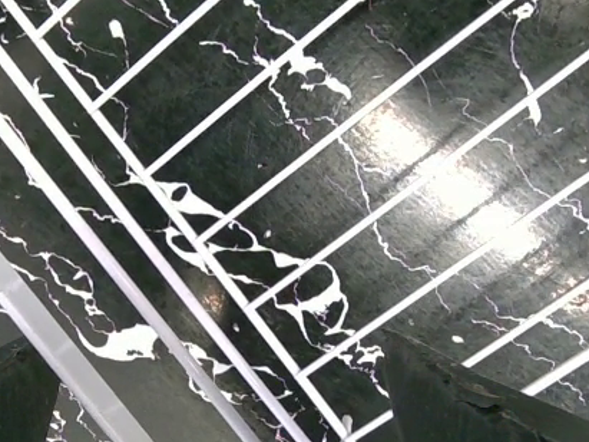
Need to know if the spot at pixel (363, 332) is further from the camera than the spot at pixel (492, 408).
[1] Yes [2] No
[1] Yes
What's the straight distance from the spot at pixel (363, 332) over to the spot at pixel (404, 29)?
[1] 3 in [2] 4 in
[2] 4 in
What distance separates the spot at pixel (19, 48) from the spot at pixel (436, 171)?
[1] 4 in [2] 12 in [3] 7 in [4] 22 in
[3] 7 in
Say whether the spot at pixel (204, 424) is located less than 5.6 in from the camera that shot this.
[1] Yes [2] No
[2] No
